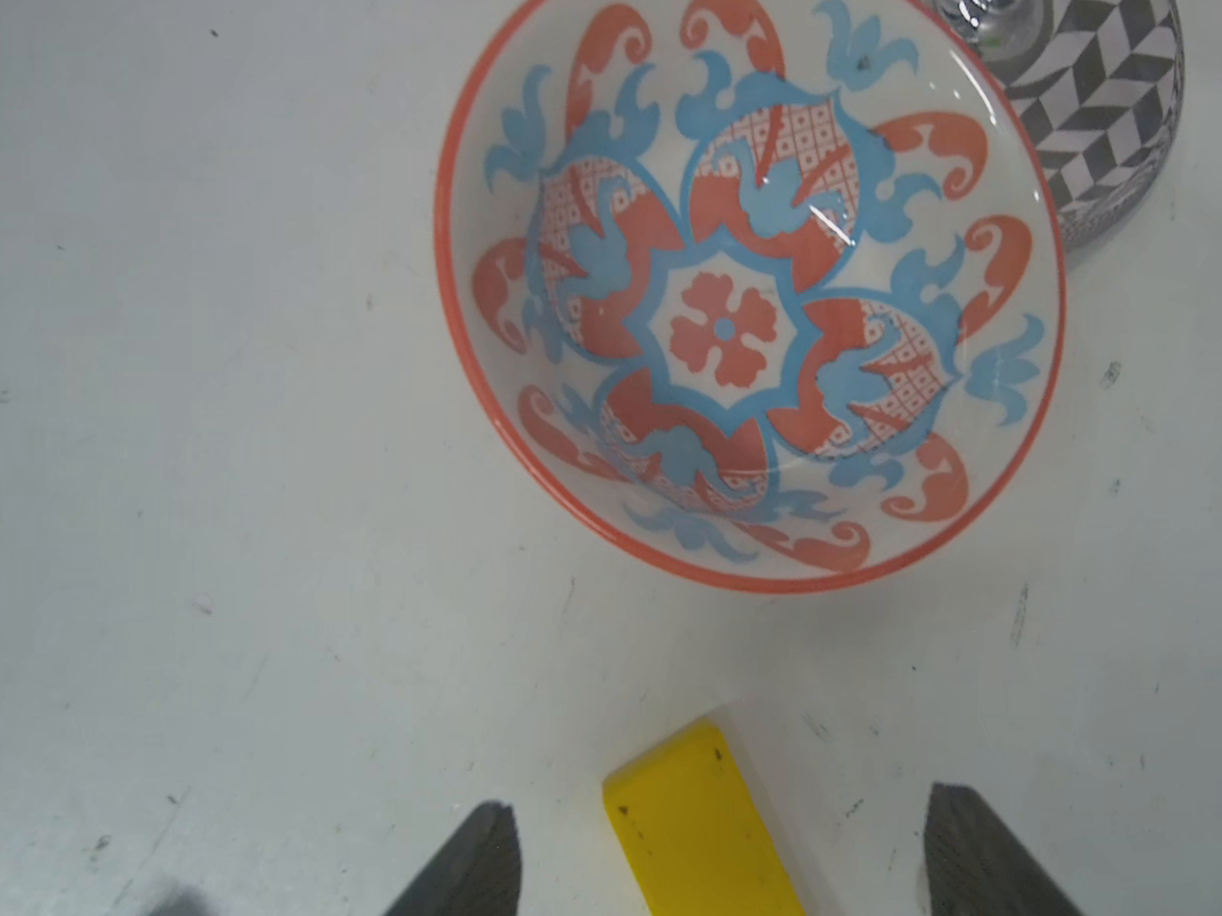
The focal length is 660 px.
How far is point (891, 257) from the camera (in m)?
0.17
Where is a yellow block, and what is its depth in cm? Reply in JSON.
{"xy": [694, 836], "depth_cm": 14.9}
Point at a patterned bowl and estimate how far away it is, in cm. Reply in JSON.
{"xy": [753, 263], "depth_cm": 17.1}
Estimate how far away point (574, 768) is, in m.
0.16
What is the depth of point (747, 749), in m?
0.17
